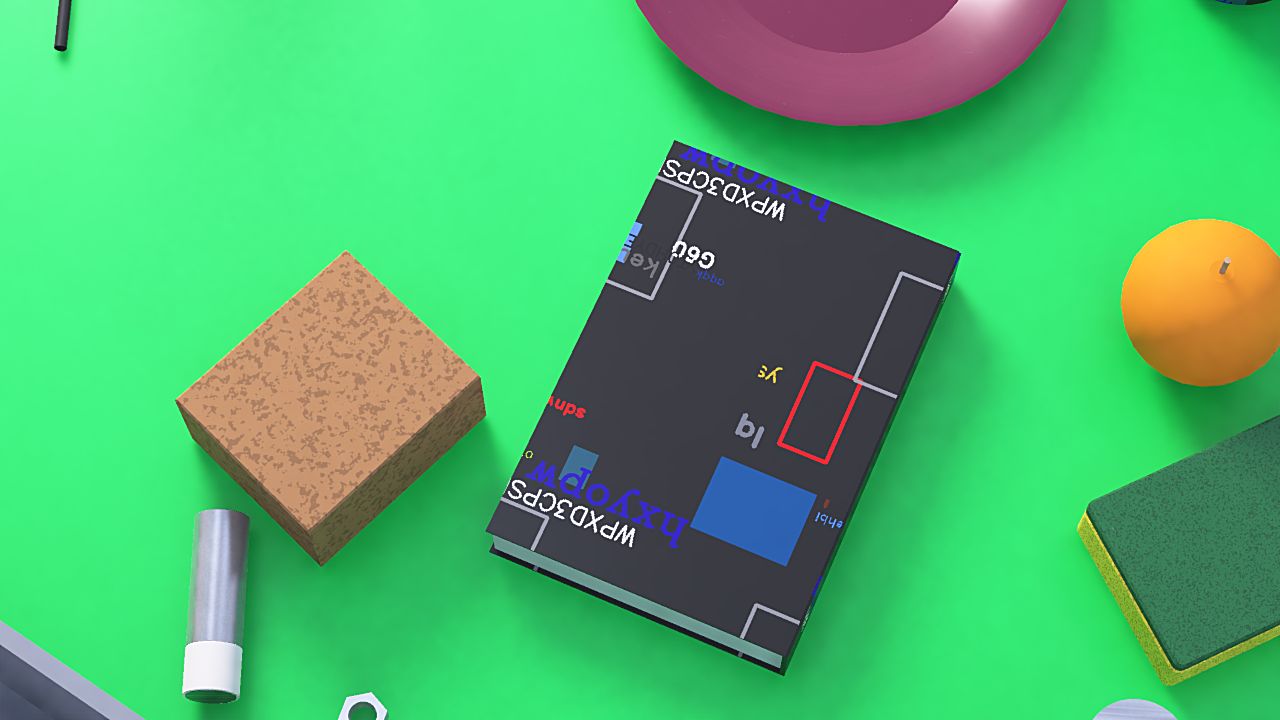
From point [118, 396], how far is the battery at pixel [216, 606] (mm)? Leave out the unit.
105
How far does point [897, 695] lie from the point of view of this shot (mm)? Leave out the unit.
982
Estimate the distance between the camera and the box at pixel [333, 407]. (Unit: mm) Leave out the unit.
980
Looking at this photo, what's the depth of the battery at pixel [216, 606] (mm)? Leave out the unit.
973
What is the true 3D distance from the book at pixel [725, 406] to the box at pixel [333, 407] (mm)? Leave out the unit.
148
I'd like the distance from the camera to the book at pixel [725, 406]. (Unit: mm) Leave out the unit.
998
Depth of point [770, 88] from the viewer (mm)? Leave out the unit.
1060
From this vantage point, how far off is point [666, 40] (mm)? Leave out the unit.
1064
